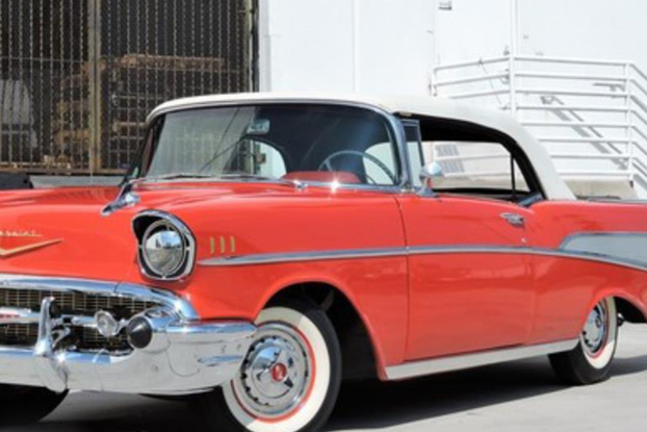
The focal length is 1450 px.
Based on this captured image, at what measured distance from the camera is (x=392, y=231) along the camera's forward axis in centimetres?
615

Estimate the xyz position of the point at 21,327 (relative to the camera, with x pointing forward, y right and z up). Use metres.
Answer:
(5.40, -1.14, -0.42)

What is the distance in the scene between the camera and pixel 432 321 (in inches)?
250

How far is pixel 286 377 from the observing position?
5618 mm

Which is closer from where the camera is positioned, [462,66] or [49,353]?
[49,353]

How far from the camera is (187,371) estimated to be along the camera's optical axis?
16.8ft

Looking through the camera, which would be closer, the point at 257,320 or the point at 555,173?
the point at 257,320

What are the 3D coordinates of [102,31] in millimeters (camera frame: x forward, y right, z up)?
(12707, -1958, 1632)

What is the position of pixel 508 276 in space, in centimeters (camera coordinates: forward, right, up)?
(687, 87, -28)

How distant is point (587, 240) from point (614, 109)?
7214 millimetres

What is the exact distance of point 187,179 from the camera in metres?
6.46

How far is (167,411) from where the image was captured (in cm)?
677

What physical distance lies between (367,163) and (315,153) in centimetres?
24

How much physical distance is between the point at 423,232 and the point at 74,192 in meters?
1.55

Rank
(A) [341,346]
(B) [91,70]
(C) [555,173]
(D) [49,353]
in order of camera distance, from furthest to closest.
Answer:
(B) [91,70]
(C) [555,173]
(A) [341,346]
(D) [49,353]

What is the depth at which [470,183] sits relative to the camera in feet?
26.8

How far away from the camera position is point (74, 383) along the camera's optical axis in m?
5.25

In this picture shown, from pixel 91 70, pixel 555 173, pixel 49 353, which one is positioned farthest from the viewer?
pixel 91 70

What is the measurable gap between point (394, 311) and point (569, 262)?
61.5 inches

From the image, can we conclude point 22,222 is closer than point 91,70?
Yes

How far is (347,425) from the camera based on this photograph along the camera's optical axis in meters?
6.40

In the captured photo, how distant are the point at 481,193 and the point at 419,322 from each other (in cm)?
170

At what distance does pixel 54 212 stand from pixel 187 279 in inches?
26.0
